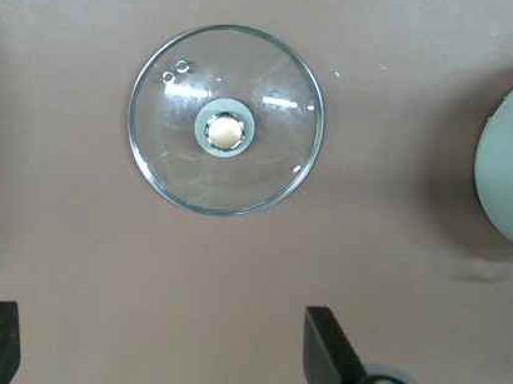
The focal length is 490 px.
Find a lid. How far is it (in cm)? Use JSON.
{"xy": [227, 109], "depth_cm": 56.3}
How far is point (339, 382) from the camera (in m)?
0.115
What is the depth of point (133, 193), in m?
0.626
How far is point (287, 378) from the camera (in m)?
0.677
